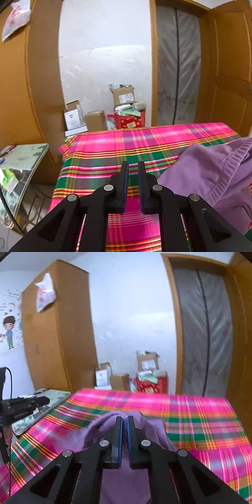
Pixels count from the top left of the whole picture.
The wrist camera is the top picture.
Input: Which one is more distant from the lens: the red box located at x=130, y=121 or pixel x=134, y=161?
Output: The red box located at x=130, y=121.
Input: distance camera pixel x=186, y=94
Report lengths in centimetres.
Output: 147.8 cm.
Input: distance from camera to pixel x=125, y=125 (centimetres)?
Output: 102.1 cm.
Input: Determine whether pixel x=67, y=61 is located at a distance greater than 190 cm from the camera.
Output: No.
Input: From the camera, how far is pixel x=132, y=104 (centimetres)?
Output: 105.6 cm.
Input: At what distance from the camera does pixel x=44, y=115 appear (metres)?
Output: 0.762 m.
